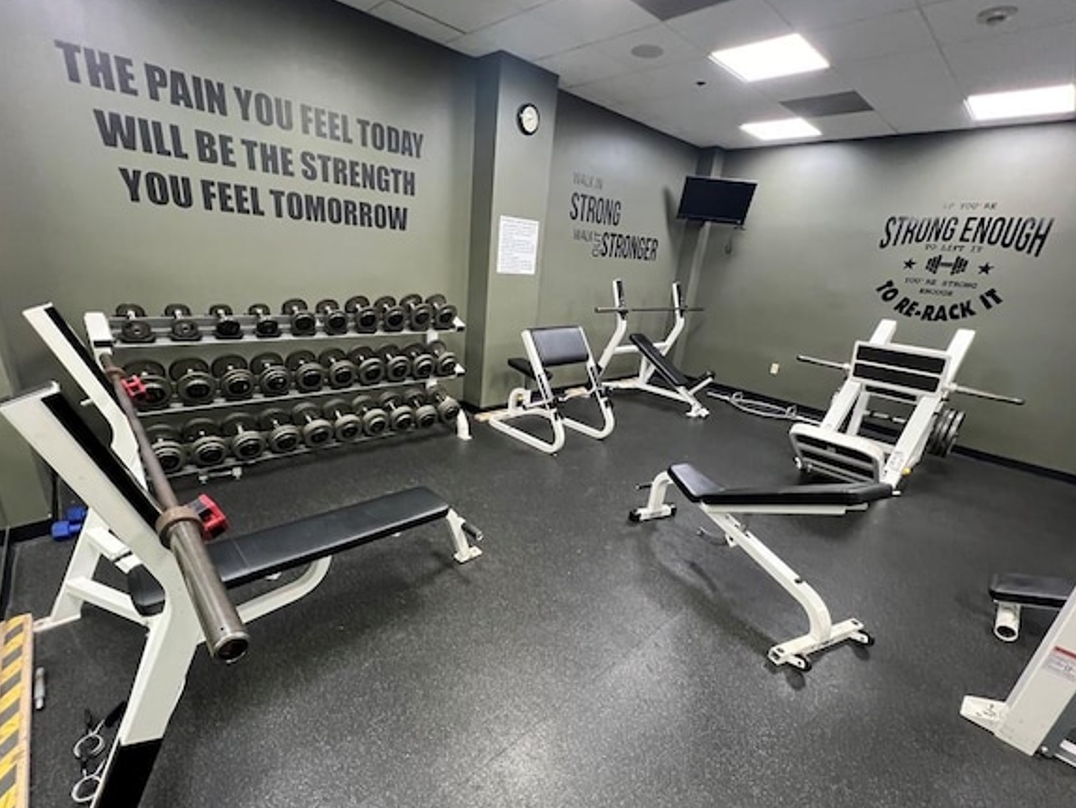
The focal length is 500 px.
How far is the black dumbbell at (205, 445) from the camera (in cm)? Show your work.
Endpoints: (197, 417), (211, 466)
True size ≈ 26.9 cm
Apparent size = √((211 - 197)² + (466 - 417)²) = 51 px
Depth = focal length × true size / apparent size = 500 × 26.9 / 51 = 263.7 cm
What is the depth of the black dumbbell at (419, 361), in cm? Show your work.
Endpoints: (417, 342), (417, 380)
True size ≈ 24.9 cm
Apparent size = 380 - 342 = 38 px
Depth = focal length × true size / apparent size = 500 × 24.9 / 38 = 327.6 cm
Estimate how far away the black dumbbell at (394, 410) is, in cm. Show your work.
Endpoints: (389, 391), (403, 433)
True size ≈ 28.5 cm
Apparent size = √((403 - 389)² + (433 - 391)²) = 44 px
Depth = focal length × true size / apparent size = 500 × 28.5 / 44 = 323.9 cm
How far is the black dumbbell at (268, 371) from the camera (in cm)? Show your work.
Endpoints: (264, 353), (278, 396)
True size ≈ 25.0 cm
Apparent size = √((278 - 264)² + (396 - 353)²) = 45 px
Depth = focal length × true size / apparent size = 500 × 25.0 / 45 = 277.8 cm
